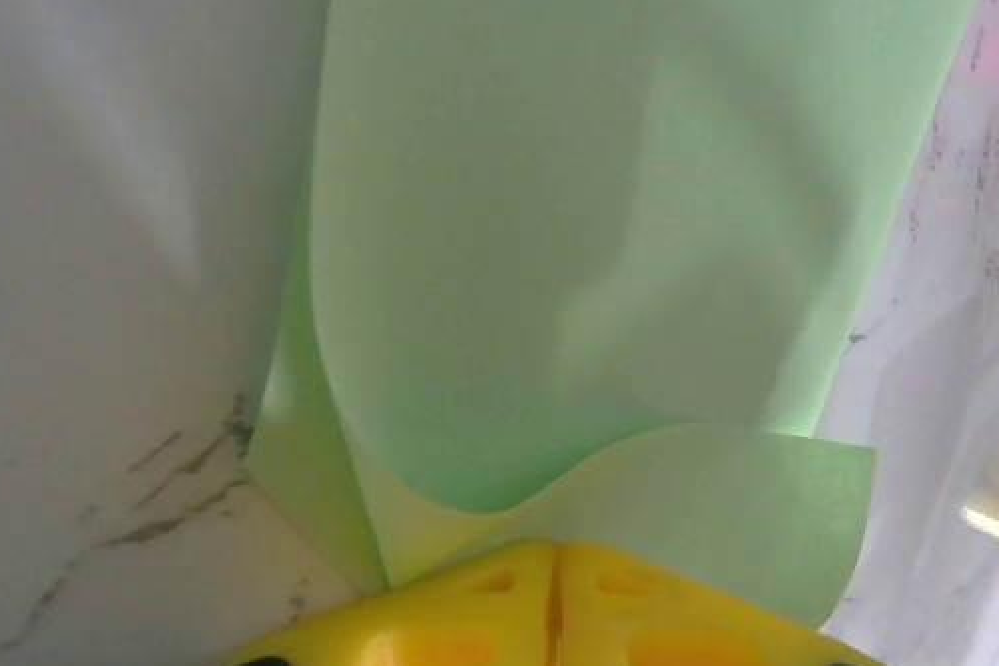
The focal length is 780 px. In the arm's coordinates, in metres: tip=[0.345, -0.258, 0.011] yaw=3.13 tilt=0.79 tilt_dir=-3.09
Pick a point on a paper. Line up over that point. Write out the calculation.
Paper: pixel (625, 108)
Spot straight below the gripper: (557, 582)
Offset right in the image ≈ 0.008 m
Offset up in the image ≈ 0.056 m
Image right, in the arm's axes = (cos(yaw), sin(yaw)) = (cos(3.13), sin(3.13)) = (-1.000, 0.012)
Image up, in the arm's axes = (-sin(yaw), cos(yaw)) = (-0.012, -1.000)
Move = offset right × image right + offset up × image up = 0.008 × (-1.000, 0.012) + 0.056 × (-0.012, -1.000) = (-0.009, -0.056) m
New position = tip + move = (0.345, -0.258) + (-0.009, -0.056) = (0.336, -0.314) m
Length of the move = √((-0.009)² + (-0.056)²) = 0.057 m
Lined up already (within 0.02 m)? 0.057 ≥ 0.02, so no
